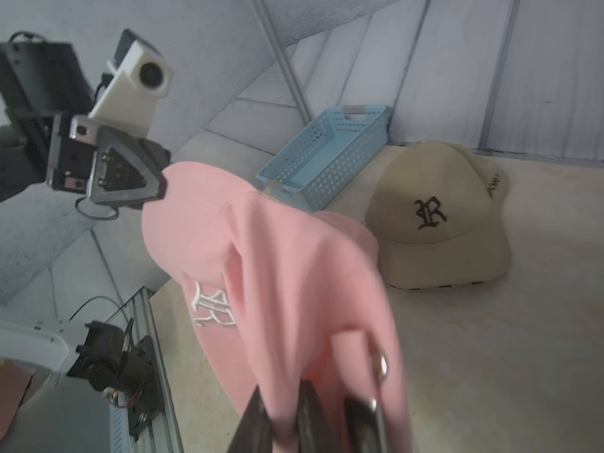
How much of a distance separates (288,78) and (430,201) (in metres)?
0.584

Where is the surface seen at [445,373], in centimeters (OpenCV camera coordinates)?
(16.3, 15.8, 29.4)

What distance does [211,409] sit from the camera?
38.8 cm

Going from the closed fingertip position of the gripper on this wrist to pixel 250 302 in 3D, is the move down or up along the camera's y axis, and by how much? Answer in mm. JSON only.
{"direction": "up", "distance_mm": 31}

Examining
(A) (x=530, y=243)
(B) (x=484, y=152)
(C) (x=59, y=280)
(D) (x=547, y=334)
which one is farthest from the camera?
(C) (x=59, y=280)

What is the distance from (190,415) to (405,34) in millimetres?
743

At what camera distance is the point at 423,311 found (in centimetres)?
34.9

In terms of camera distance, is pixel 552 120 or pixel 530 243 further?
pixel 552 120

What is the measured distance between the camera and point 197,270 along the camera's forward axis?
162 mm

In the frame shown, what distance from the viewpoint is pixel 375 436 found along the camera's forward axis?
3.04 inches

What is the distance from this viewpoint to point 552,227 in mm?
351

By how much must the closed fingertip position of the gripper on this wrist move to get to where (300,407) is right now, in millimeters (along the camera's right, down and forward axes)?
(5, -4, -16)

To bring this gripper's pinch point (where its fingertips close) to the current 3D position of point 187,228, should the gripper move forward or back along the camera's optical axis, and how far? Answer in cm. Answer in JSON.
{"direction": "forward", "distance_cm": 8.6}

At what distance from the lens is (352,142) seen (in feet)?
1.846

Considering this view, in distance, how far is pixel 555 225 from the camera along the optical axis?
35.1 cm

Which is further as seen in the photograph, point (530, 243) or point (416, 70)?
point (416, 70)

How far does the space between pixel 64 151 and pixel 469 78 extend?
575 mm

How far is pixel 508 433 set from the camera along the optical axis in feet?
0.799

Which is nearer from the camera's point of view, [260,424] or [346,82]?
[260,424]

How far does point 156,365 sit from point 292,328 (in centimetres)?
55.8

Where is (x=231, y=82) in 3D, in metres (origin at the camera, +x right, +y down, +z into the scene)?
(-0.197, -0.367, 0.709)

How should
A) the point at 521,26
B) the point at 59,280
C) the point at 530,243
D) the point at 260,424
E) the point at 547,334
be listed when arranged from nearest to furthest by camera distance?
the point at 260,424
the point at 547,334
the point at 530,243
the point at 521,26
the point at 59,280

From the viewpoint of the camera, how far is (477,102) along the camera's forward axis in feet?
1.555

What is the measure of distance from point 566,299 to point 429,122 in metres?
0.377

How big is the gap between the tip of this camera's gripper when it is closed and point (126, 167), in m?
0.220

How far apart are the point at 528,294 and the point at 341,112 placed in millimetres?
548

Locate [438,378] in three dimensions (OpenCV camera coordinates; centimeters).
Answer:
(15.6, 16.3, 29.3)
